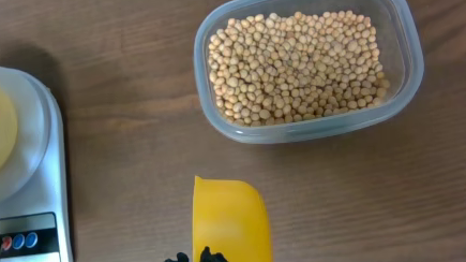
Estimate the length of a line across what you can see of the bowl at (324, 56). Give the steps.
Actual size ~ 16.0 cm
Endpoints: (197, 82), (418, 38)
Size in the image = sqrt((418 - 197)**2 + (82 - 38)**2) = 225 px
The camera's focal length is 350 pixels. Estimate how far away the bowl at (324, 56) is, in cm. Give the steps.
Depth = focal length * actual size / size in the image = 350 * 16.0 / 225 = 24.9 cm
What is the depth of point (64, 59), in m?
0.38
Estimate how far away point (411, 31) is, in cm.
24.6
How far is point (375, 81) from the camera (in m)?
0.28
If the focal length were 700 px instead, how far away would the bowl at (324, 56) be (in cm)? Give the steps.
Depth = focal length * actual size / size in the image = 700 * 16.0 / 225 = 49.8 cm
